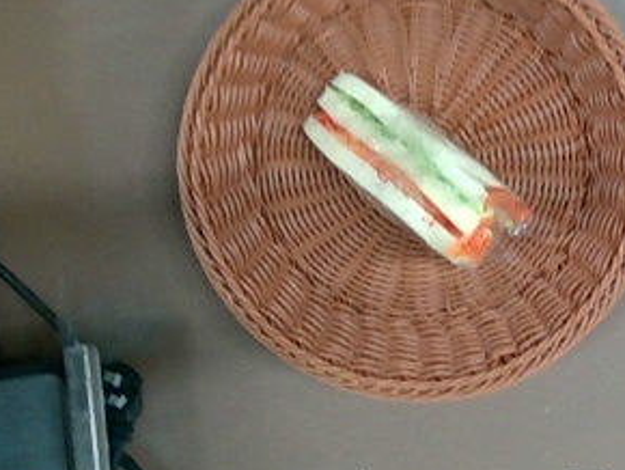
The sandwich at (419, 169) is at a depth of 45.7 cm.
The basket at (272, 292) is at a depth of 55.8 cm.
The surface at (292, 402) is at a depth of 61.2 cm.
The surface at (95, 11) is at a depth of 56.6 cm.
